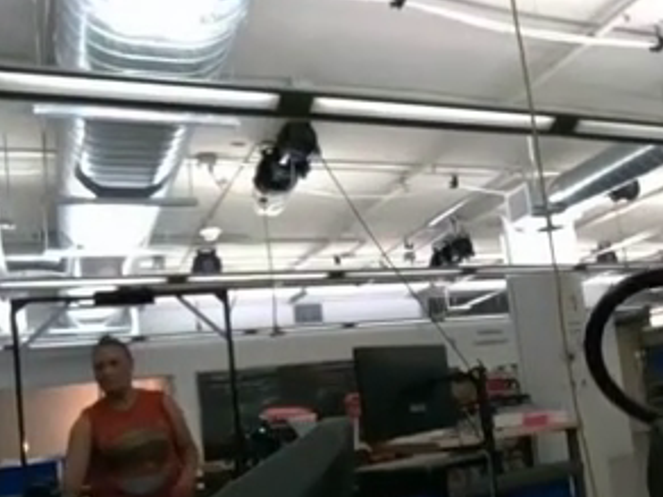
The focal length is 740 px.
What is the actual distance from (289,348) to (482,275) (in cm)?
161.9

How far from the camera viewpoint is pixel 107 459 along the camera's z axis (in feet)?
10.211

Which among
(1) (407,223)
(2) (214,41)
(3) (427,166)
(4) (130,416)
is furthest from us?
(1) (407,223)

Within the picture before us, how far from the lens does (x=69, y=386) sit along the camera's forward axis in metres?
5.149

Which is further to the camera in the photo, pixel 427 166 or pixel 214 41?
pixel 427 166

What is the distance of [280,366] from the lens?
5.285m

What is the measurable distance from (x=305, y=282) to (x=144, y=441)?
2574mm

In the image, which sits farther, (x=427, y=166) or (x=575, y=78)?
(x=427, y=166)

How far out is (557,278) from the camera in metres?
5.481

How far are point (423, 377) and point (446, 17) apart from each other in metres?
1.677

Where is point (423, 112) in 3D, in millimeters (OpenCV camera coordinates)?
(421, -607, 3342)

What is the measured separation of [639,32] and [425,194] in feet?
7.124

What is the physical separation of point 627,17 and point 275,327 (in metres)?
3.154

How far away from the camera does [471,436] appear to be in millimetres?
3579

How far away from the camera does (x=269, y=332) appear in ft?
17.795

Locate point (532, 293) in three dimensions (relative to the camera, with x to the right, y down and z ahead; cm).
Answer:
(158.4, 35.3, 563.6)

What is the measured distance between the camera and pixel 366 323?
5.576 meters

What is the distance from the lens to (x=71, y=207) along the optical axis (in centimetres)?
491.4

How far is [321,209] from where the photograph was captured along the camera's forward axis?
217.32 inches

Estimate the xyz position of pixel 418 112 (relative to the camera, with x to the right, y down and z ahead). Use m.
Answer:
(0.400, -0.604, 3.331)

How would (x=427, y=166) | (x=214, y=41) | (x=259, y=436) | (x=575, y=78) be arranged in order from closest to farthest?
(x=214, y=41) < (x=259, y=436) < (x=575, y=78) < (x=427, y=166)

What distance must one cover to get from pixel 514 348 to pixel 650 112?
2.088 meters

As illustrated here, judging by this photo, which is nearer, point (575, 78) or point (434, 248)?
point (575, 78)
